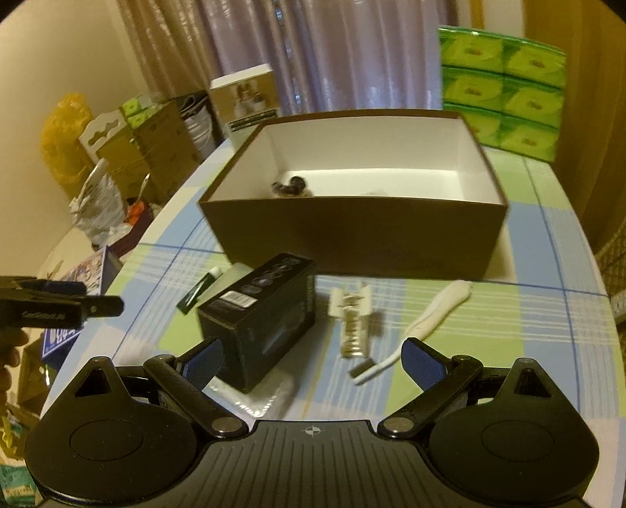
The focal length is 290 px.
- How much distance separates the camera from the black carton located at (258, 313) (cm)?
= 22.7
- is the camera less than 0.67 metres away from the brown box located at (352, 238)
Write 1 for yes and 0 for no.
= 1
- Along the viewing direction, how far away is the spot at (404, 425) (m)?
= 0.057
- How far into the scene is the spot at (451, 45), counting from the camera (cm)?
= 38.9
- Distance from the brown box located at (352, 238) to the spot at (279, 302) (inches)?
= 4.5
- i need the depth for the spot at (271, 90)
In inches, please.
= 21.1
